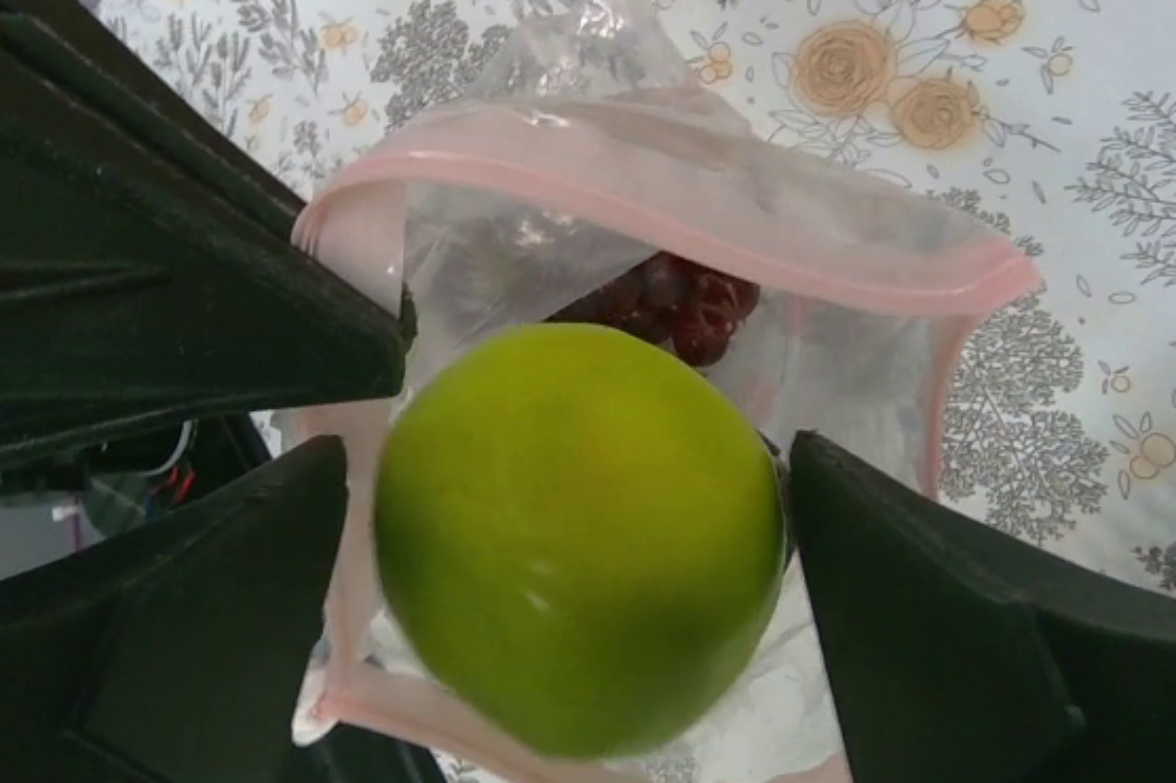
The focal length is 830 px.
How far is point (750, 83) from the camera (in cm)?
34.3
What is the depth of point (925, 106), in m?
0.313
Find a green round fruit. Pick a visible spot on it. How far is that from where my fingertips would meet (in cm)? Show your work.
Where the fingertips would meet: at (567, 451), depth ≈ 14.9 cm
Green round fruit: at (579, 537), depth ≈ 11.6 cm
Ahead = object depth - fingertip depth = 11.6 - 14.9 = -3.3 cm
Right of the fingertips ≈ 0.2 cm
Down from the fingertips ≈ 0.8 cm
Distance = √(ahead² + right² + down²) = √((-3.3)² + 0.2² + 0.8²) = 3.4 cm
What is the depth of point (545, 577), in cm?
11.5
